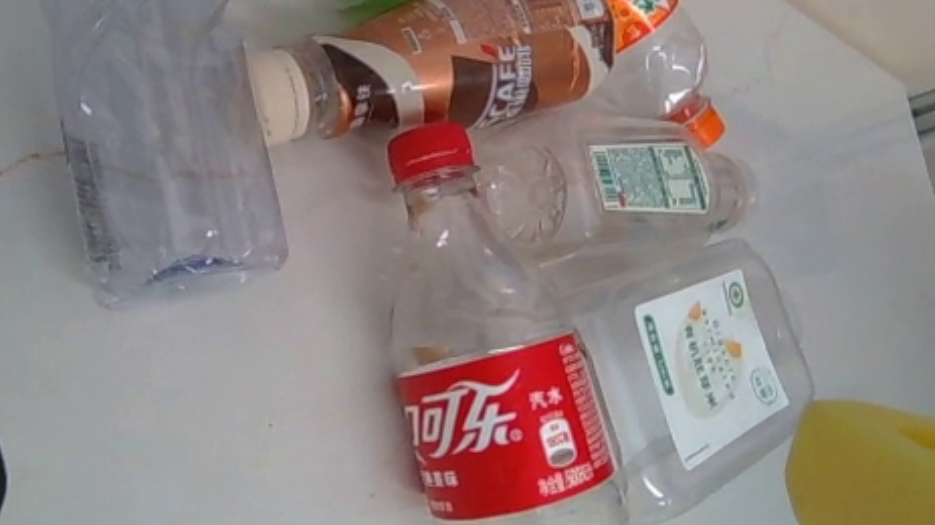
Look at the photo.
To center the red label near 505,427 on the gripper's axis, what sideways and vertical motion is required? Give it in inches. 1.4 inches right, then 4.2 inches down.
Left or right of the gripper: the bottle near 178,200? Left.
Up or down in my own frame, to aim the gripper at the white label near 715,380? Down.
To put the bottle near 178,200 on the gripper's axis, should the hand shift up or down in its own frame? Down.
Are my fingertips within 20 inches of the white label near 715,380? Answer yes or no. Yes.
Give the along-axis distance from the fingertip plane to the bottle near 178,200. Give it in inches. 4.5 inches.
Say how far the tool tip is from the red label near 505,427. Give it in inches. 6.1 inches.
